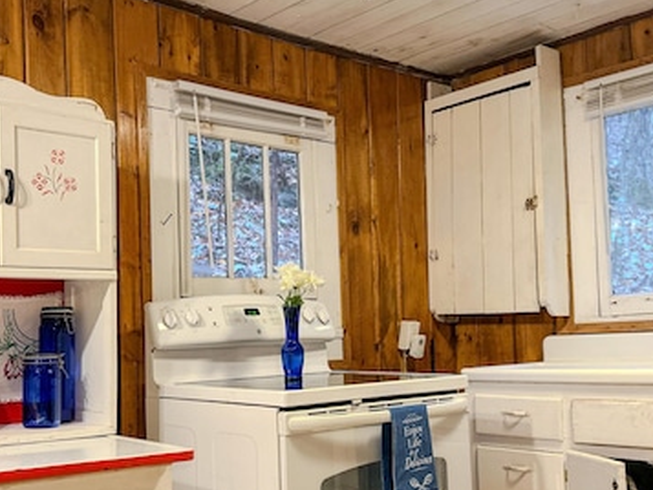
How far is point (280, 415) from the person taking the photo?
1.94 meters

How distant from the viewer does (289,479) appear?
193 cm

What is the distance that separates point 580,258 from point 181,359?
1708 mm

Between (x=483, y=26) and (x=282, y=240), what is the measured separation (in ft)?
3.61

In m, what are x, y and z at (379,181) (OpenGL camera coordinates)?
(0.21, 0.26, -3.47)

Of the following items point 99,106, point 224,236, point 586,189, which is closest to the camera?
point 99,106

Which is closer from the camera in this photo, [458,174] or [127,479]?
[127,479]

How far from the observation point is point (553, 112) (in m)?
3.37

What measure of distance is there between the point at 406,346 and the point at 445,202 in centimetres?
65

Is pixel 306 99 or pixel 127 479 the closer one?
pixel 127 479

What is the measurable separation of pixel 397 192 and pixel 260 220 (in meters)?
0.79

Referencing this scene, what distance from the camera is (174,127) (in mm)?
2716

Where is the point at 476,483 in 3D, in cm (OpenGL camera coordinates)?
(51, -82, -279)

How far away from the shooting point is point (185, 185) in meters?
2.73

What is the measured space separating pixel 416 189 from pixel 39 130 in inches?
76.8

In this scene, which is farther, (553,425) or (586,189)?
(586,189)

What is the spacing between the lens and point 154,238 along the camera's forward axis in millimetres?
2606

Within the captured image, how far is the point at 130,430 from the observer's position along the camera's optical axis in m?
2.44

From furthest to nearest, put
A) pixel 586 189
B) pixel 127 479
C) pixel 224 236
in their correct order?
pixel 586 189 > pixel 224 236 > pixel 127 479

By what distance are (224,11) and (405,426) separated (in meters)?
1.60

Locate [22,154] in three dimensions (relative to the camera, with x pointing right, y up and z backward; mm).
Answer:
(-763, 230, -1990)

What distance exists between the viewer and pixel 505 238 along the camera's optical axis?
338cm

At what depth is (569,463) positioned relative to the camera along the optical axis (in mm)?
2553
